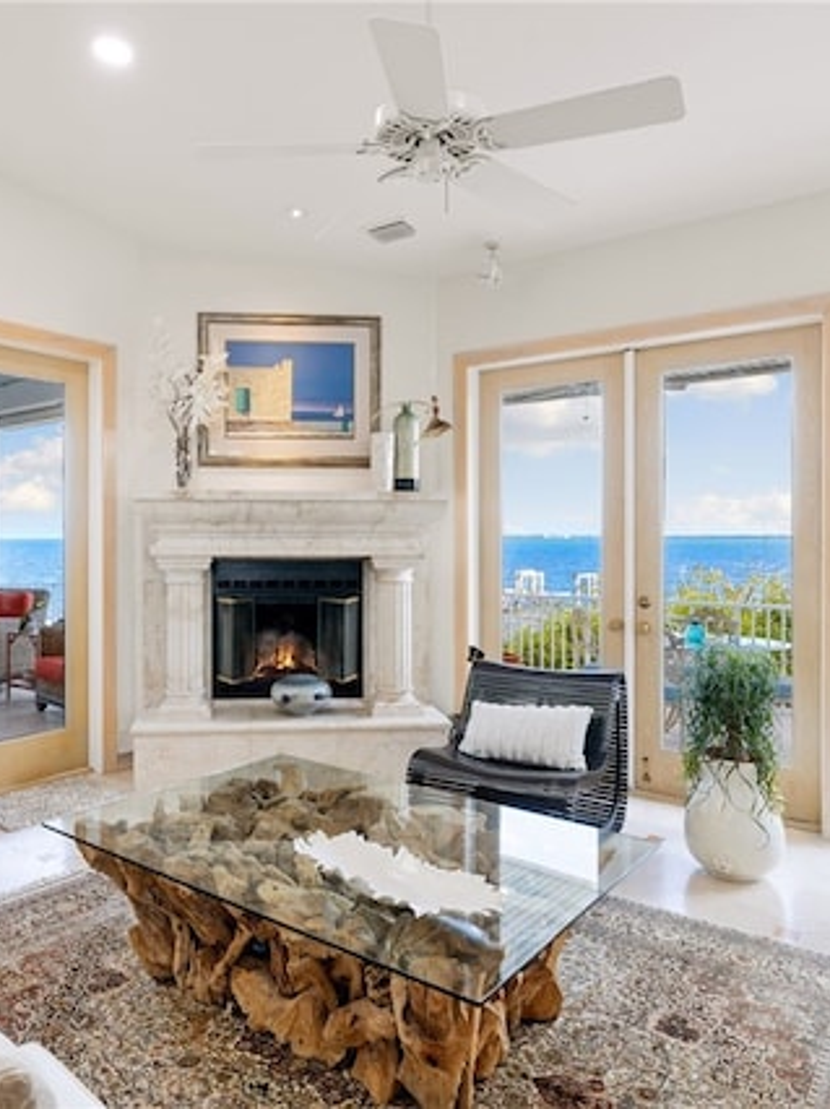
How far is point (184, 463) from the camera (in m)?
4.469
